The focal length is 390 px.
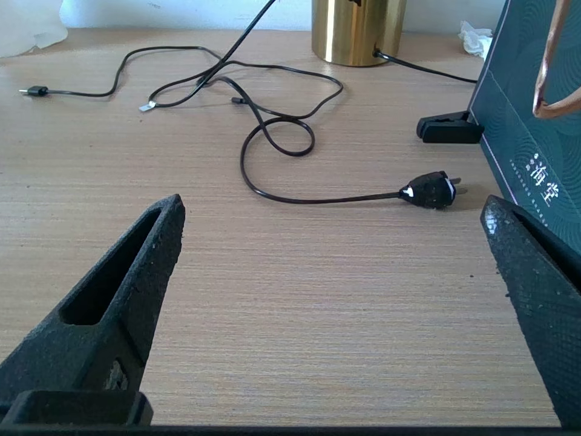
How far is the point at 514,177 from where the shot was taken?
0.319 meters

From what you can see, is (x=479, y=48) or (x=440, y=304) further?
(x=479, y=48)

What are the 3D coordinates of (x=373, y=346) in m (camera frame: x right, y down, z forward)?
(0.052, 0.082, 0.245)

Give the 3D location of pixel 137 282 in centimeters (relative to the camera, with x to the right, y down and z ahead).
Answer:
(-3.2, 1.4, 8.3)

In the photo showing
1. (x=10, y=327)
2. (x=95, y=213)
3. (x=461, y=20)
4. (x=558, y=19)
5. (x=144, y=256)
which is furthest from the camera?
(x=461, y=20)

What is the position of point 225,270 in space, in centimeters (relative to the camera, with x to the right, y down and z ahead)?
(-4.8, 3.8, 28.7)

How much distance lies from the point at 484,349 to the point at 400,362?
55 mm

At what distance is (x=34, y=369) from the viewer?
0.063m

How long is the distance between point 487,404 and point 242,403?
0.141 metres

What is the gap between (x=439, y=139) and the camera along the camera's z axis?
38.1cm

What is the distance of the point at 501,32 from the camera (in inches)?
13.29

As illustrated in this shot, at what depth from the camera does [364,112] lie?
0.423 metres

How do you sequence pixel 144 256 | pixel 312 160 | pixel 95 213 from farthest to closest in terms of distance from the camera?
pixel 312 160
pixel 95 213
pixel 144 256

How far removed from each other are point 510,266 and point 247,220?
240 mm

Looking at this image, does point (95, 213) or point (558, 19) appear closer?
point (558, 19)

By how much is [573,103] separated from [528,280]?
156 mm

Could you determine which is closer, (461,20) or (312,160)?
(312,160)

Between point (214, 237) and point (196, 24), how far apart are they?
16.39 inches

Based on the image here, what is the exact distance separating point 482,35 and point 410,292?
41.2cm

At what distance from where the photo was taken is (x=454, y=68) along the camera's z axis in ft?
1.591

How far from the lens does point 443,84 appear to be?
46.1 cm

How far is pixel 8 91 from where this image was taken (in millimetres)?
468

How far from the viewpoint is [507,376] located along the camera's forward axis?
0.229 metres
